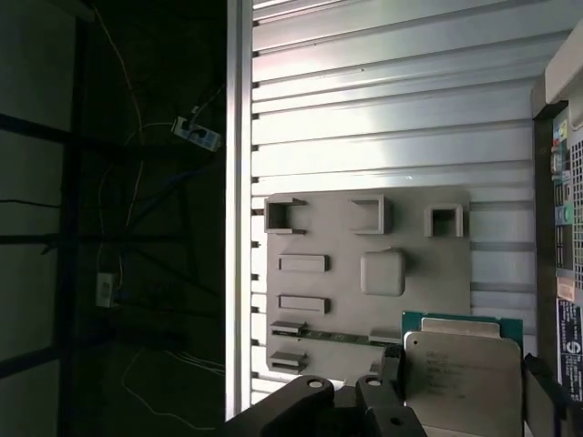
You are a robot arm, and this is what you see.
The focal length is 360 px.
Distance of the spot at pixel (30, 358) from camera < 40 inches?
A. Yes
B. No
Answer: B. No
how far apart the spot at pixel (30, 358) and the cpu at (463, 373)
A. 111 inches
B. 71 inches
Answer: B. 71 inches
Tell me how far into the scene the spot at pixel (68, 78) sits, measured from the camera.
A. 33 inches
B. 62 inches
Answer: B. 62 inches
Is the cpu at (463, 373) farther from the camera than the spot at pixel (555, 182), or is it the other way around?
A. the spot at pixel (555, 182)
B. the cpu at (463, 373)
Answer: A. the spot at pixel (555, 182)
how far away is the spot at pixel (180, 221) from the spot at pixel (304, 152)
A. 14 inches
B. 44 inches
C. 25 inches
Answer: B. 44 inches
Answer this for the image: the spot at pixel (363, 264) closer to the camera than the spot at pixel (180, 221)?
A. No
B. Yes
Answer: B. Yes
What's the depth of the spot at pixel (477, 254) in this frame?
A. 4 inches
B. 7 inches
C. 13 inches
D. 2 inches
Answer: C. 13 inches
